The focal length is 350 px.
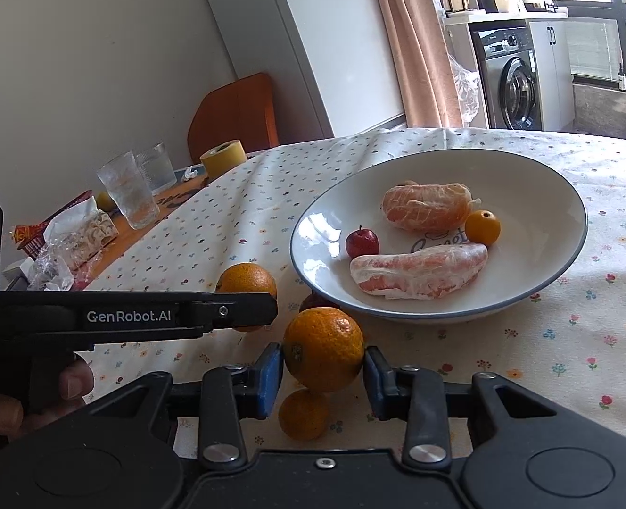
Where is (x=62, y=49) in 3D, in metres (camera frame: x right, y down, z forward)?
(-0.961, -0.791, 0.915)

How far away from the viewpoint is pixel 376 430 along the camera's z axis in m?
0.15

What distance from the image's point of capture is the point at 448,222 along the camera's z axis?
0.780 ft

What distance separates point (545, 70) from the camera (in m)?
1.56

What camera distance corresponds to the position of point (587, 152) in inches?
11.64

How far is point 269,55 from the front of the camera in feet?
3.45

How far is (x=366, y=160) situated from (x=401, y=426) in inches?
12.94

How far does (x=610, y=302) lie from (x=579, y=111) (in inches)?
107.32

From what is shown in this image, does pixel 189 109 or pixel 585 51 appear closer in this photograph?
pixel 189 109

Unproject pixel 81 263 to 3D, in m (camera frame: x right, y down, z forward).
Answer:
(-0.399, 0.012, 0.511)

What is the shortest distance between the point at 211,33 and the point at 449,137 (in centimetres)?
125.3

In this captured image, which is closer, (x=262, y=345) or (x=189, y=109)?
(x=262, y=345)

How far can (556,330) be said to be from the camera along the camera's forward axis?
0.16 m

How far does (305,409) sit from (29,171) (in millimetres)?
1411

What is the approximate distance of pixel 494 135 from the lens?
0.40 metres

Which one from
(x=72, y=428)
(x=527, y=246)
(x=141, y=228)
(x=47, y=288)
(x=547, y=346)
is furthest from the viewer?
(x=141, y=228)

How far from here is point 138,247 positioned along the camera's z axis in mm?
452

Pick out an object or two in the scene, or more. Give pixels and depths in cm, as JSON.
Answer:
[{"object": "plate", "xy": [550, 248], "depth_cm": 17.9}]
